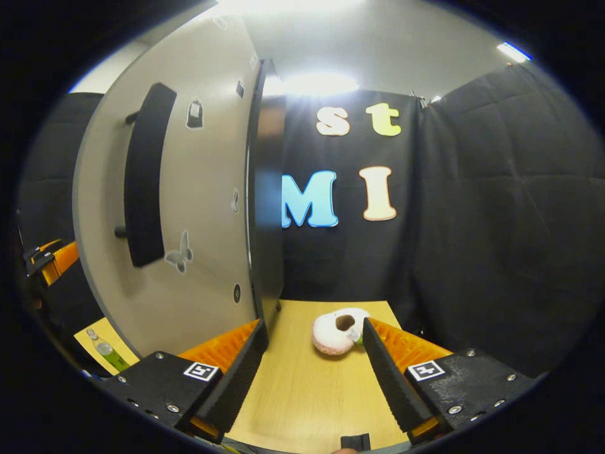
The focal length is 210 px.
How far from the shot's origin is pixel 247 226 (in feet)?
1.304

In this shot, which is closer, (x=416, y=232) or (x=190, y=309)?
(x=190, y=309)

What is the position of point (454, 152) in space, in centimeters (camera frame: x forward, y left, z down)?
(64.8, -66.2, -38.5)

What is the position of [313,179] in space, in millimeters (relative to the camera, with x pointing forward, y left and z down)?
(921, -50, -253)

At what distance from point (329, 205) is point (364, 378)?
78.1 centimetres

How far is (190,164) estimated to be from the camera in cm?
19.1

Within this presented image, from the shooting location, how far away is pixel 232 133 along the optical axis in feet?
0.964

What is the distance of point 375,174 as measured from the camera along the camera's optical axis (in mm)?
895

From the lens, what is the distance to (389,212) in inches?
34.67

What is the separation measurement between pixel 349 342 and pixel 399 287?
55.7 centimetres

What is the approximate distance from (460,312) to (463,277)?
17.2 centimetres

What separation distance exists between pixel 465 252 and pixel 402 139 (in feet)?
2.332

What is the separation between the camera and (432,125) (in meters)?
0.760

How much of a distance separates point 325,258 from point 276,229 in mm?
365

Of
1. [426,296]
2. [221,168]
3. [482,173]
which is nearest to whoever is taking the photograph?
[221,168]

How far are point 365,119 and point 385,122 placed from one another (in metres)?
0.113

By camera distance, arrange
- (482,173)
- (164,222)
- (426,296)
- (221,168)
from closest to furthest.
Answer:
1. (164,222)
2. (221,168)
3. (482,173)
4. (426,296)

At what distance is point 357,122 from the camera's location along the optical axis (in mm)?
918

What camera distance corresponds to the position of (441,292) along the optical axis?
0.675 m

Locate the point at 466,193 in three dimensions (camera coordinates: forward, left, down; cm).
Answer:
(60.3, -65.6, -16.1)

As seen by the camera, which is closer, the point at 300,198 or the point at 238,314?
the point at 238,314

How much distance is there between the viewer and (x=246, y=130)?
355 millimetres

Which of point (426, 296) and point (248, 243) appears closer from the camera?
point (248, 243)
